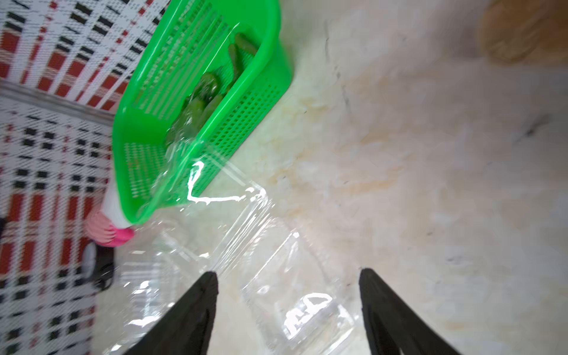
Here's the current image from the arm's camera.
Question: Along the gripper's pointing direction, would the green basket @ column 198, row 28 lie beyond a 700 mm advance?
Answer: No

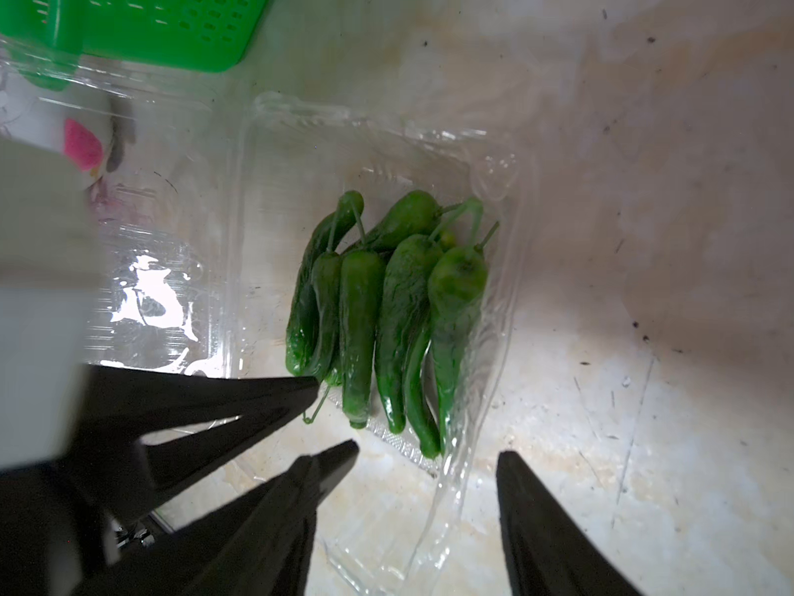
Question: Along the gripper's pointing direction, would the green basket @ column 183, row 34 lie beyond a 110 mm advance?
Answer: Yes

